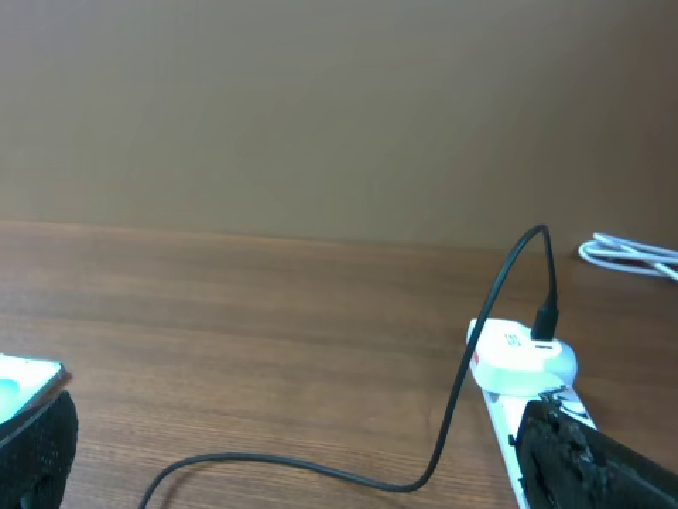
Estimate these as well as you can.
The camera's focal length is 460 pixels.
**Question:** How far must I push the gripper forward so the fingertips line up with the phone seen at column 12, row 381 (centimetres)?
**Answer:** To be level with the phone seen at column 12, row 381, the gripper must still advance 21.1 centimetres.

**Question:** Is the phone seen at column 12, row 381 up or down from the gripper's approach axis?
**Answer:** To aim directly at the phone seen at column 12, row 381, the end effector must shift, in its own frame, down.

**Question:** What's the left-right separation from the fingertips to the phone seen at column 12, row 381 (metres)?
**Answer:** The left-right offset of the phone seen at column 12, row 381 with respect to the end effector is 0.227 metres left.

